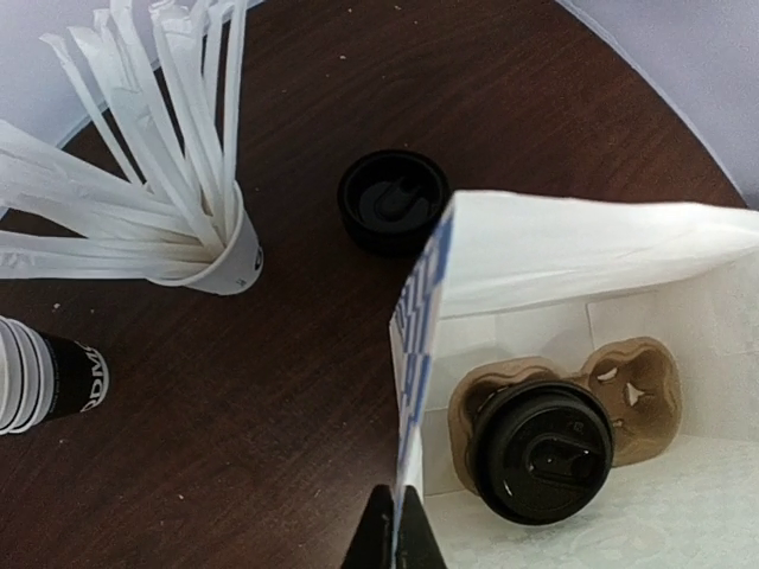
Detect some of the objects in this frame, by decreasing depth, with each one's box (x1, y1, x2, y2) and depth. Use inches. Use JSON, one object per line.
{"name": "black cup lid", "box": [338, 149, 451, 256], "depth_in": 12.8}
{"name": "white paper cup", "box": [151, 185, 263, 295], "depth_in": 10.7}
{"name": "white paper cup", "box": [26, 327, 109, 424], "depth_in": 10.0}
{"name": "black cup lid", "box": [467, 382, 613, 525], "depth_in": 8.0}
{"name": "brown cardboard cup holder", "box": [448, 338, 682, 525], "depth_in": 7.9}

